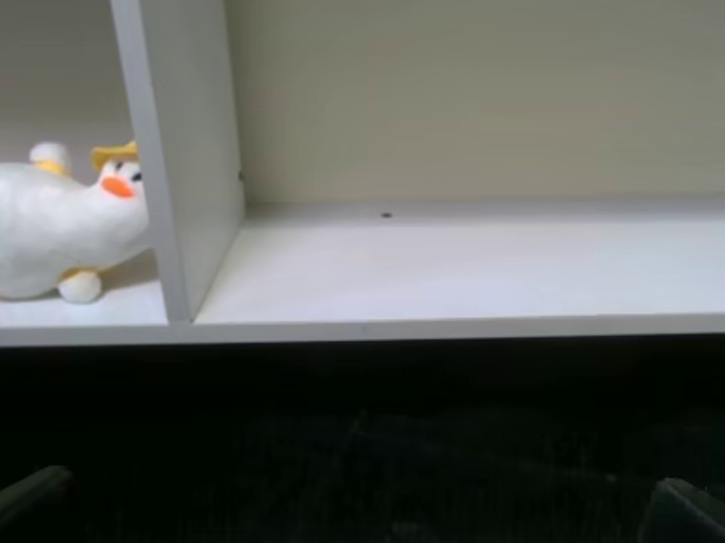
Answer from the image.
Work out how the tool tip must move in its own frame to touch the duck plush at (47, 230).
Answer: 17.1 cm left, 4.0 cm down and 21.6 cm forward
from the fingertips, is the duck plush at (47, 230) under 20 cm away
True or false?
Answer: false
